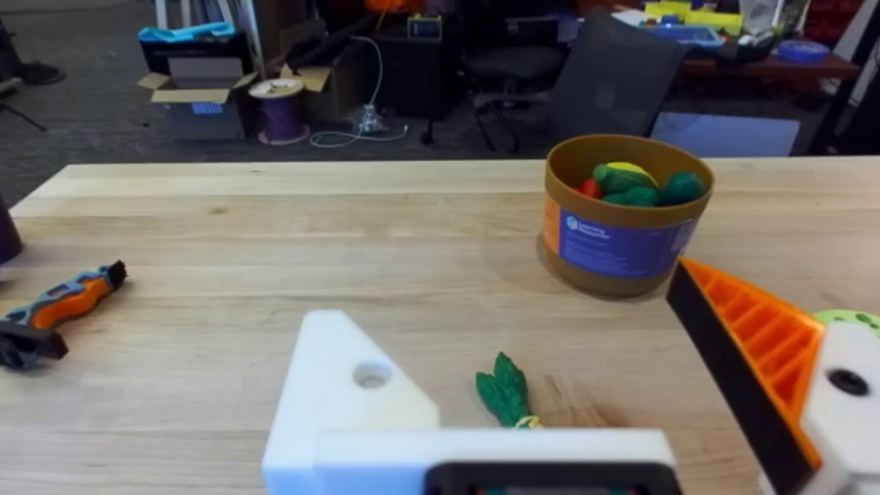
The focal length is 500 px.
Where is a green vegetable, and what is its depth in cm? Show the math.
Position in the image: (506, 392)
Opposite edges: (483, 402), (527, 387)
Apparent size = √((527 − 483)² + (402 − 387)²) = 46 px
Physical size ≈ 3.3 cm
Distance = focal length × physical size / apparent size = 500 × 3.3 / 46 = 35.9 cm
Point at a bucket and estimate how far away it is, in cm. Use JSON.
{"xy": [626, 213], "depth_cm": 37.6}
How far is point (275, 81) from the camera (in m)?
2.919
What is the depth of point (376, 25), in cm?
333.0
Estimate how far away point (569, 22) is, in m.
3.233
